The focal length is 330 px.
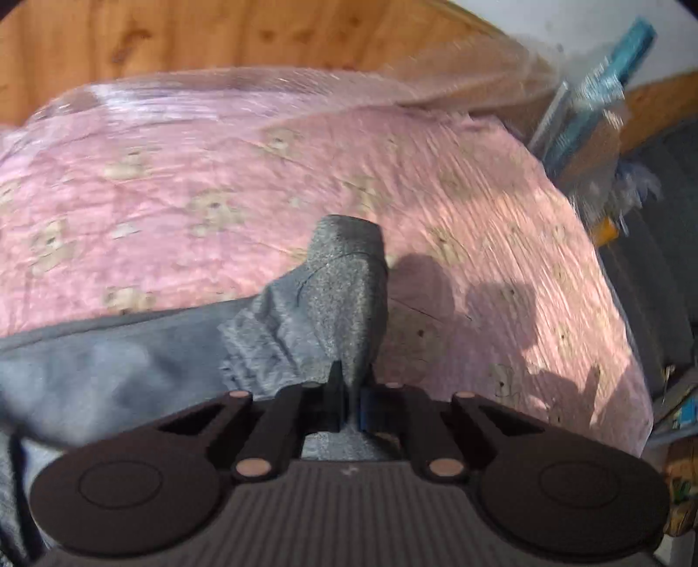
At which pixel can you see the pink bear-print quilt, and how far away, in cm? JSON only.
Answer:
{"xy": [175, 196], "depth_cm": 27.4}

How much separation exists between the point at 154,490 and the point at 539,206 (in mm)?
678

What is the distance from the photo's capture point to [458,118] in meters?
0.554

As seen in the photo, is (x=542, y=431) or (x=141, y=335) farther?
(x=141, y=335)

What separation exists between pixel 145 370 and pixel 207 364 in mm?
47

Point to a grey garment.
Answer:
(339, 295)

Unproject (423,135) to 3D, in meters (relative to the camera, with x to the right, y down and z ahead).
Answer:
(0.123, -0.274, 0.493)

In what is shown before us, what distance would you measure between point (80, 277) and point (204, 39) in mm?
305

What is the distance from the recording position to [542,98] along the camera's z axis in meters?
0.542

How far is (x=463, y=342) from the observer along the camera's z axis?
324 mm

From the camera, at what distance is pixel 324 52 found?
0.361 metres

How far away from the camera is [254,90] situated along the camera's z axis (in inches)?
13.52

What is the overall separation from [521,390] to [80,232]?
19.15 inches

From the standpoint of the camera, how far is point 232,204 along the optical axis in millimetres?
295

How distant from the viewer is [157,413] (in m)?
0.185

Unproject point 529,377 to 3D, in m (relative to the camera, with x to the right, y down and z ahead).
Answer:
(0.213, 0.096, 0.337)

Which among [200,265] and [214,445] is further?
[200,265]

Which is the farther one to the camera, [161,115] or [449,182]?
[449,182]

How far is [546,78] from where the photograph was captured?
476mm
